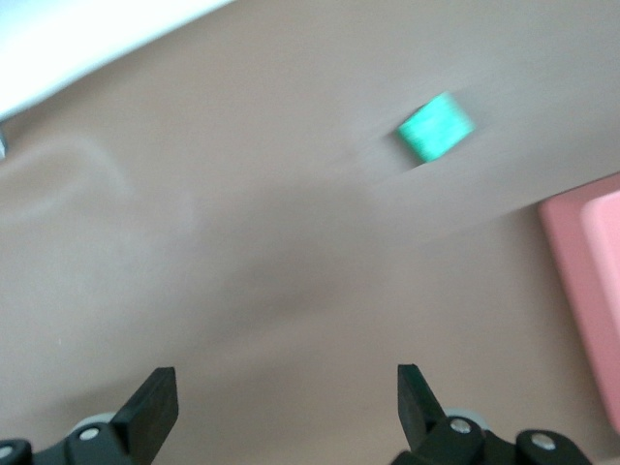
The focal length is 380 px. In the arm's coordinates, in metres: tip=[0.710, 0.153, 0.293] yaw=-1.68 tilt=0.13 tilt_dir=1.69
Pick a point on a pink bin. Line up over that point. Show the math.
Pink bin: at (579, 217)
Where the gripper would land: (333, 248)
Gap right in the image ≈ 0.236 m
Gap up in the image ≈ 0.045 m
Image right, in the arm's axes = (cos(yaw), sin(yaw)) = (cos(-1.68), sin(-1.68)) = (-0.109, -0.994)
Image up, in the arm's axes = (-sin(yaw), cos(yaw)) = (0.994, -0.109)
Move = gap right · image right + gap up · image up = 0.236 · (-0.109, -0.994) + 0.045 · (0.994, -0.109) = (0.019, -0.239) m
New position = tip + move = (0.710, 0.153) + (0.019, -0.239) = (0.729, -0.086) m
Distance to move = √(0.019² + (-0.239)²) = 0.240 m
Lined up to begin with (within 0.02 m)? 0.240 ≥ 0.02, so no
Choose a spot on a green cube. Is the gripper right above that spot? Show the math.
Green cube: at (440, 125)
Where the gripper would land: (333, 248)
Gap right in the image ≈ 0.111 m
Gap up in the image ≈ 0.135 m
Image right, in the arm's axes = (cos(yaw), sin(yaw)) = (cos(-1.68), sin(-1.68)) = (-0.109, -0.994)
Image up, in the arm's axes = (-sin(yaw), cos(yaw)) = (0.994, -0.109)
Move = gap right · image right + gap up · image up = 0.111 · (-0.109, -0.994) + 0.135 · (0.994, -0.109) = (0.122, -0.125) m
New position = tip + move = (0.710, 0.153) + (0.122, -0.125) = (0.832, 0.028) m
Distance to move = √(0.122² + (-0.125)²) = 0.175 m
Lined up (within 0.02 m)? 0.175 ≥ 0.02, so no
